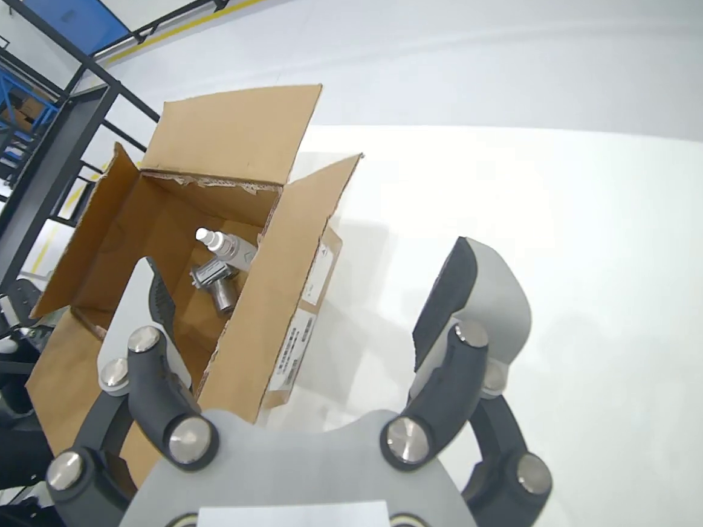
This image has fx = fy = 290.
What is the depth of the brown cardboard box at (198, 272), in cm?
38.2
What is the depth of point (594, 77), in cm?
92.0
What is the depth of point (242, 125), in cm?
35.6
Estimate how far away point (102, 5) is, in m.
2.780
